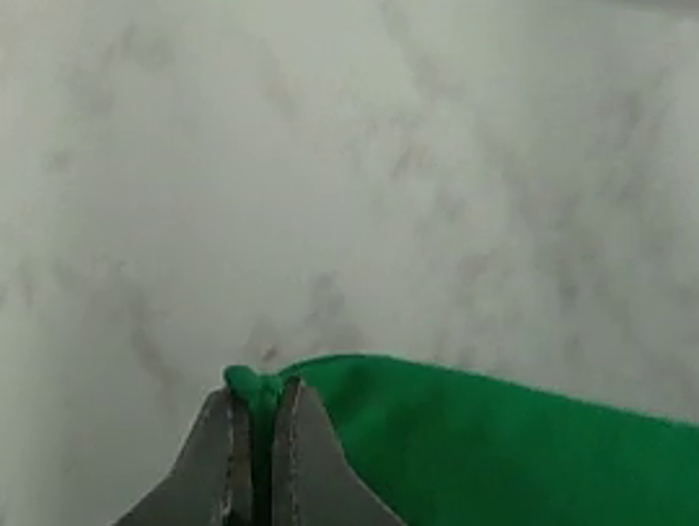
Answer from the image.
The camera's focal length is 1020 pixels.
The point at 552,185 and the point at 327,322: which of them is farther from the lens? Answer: the point at 552,185
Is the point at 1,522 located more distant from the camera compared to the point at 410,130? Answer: no
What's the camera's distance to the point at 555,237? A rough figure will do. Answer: about 24in
